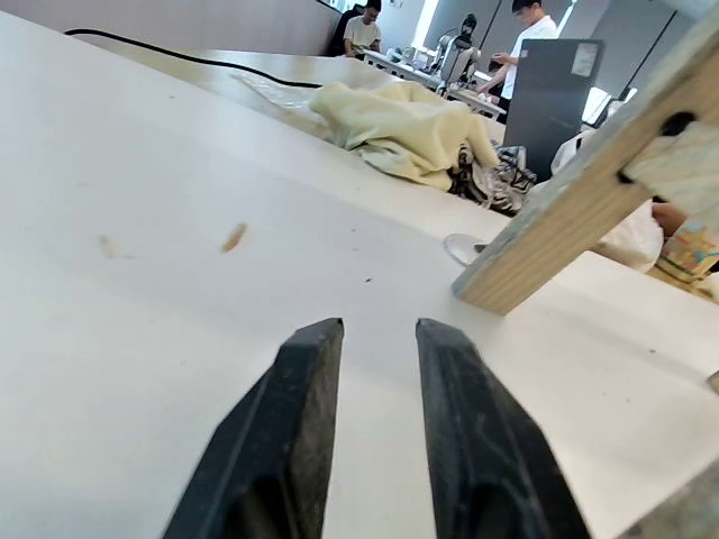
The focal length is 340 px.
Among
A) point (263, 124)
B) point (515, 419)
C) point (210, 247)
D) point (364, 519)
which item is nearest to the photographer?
point (515, 419)

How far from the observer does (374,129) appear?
1.143ft

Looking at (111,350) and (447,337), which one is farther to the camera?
(111,350)

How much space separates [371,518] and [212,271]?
0.123 m

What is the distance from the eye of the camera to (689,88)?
0.122 metres

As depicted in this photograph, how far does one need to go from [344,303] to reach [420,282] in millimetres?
62

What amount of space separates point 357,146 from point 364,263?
209mm

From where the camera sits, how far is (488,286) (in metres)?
0.203

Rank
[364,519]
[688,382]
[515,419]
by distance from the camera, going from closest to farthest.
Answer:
[515,419] → [364,519] → [688,382]

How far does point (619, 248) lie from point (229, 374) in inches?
18.74

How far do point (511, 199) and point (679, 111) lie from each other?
0.346 metres

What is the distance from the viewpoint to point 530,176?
20.39 inches

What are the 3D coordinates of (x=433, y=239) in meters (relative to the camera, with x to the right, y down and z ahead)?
(0.050, -0.045, 0.271)

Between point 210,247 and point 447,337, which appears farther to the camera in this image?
point 210,247

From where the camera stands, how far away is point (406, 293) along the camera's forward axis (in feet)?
0.655

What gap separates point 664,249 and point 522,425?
67.8 centimetres

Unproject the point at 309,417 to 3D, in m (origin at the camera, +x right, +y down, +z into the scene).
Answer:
(-0.011, 0.023, 0.063)

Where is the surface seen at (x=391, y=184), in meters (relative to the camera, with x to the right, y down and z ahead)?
(0.021, -0.110, 0.336)

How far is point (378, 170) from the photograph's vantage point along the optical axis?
354 millimetres

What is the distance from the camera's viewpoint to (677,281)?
52.0 cm

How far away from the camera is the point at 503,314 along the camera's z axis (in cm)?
21.7

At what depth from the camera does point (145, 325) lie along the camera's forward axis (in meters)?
0.128
